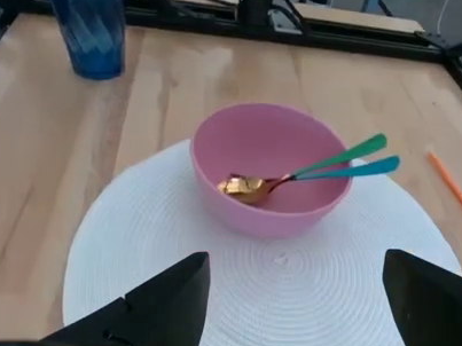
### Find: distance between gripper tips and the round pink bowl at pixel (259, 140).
30.1 cm

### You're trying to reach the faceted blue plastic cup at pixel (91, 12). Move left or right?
left

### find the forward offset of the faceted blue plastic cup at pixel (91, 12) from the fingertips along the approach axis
37.0 cm

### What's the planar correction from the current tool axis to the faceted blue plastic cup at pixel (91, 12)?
20.3 cm left and 11.1 cm up

